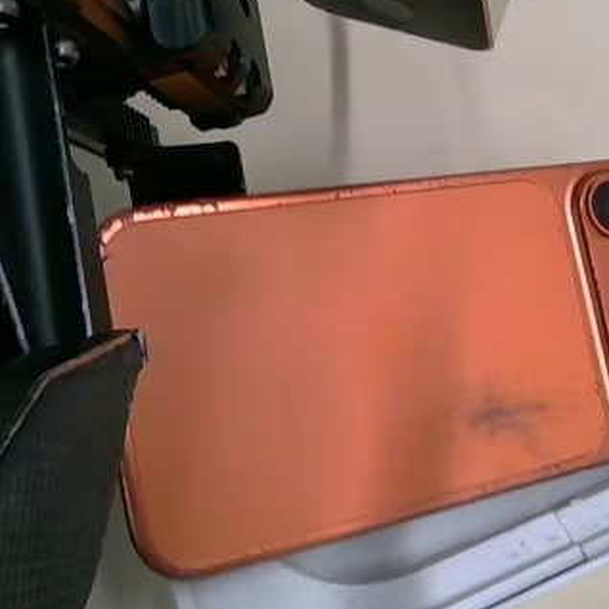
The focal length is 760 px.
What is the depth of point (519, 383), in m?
0.165
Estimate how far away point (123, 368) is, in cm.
9.3
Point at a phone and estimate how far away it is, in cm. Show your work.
Location: (382, 355)
Edge pixels: (397, 182), (435, 511)
Size in pixels = √((435 − 397)² + (511 − 182)²) = 331 px
Physical size ≈ 7.0 cm
Distance = focal length × physical size ÷ size in pixels = 760 × 7.0 ÷ 331 = 16.1 cm
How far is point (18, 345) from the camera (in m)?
0.096
